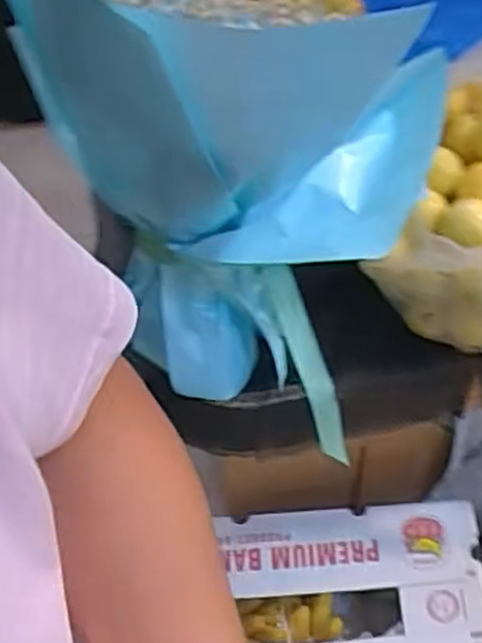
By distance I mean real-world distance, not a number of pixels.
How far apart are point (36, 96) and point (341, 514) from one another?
0.685 m

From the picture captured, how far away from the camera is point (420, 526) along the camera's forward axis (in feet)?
3.539

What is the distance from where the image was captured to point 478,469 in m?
1.208

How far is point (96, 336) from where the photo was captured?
0.355 m

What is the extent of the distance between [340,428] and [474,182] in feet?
0.882

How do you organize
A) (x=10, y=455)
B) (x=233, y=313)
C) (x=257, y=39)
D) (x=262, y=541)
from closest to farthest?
1. (x=10, y=455)
2. (x=257, y=39)
3. (x=233, y=313)
4. (x=262, y=541)

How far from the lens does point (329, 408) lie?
0.789 meters

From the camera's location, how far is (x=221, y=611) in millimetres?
351

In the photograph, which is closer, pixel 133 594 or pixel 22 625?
pixel 22 625

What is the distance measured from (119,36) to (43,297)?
0.193 m

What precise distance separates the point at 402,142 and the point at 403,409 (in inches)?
12.79

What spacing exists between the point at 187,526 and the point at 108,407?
0.224 ft

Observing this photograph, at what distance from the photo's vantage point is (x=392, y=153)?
0.588 metres

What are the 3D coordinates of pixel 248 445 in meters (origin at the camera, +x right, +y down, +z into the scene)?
(0.008, 0.129, 0.819)

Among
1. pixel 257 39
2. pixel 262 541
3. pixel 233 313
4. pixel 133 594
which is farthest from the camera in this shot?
pixel 262 541

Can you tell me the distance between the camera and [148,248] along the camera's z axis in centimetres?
67.8

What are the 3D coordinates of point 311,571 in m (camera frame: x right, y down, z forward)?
(0.096, 0.338, 1.045)

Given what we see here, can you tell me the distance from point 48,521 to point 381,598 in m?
0.880

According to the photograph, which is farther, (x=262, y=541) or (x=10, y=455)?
(x=262, y=541)

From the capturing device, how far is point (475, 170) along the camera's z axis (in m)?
0.713

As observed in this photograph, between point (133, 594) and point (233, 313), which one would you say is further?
point (233, 313)

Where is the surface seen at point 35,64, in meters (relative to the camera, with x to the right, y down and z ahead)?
(-0.156, -0.195, 0.644)

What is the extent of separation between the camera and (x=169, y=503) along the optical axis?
1.192 feet
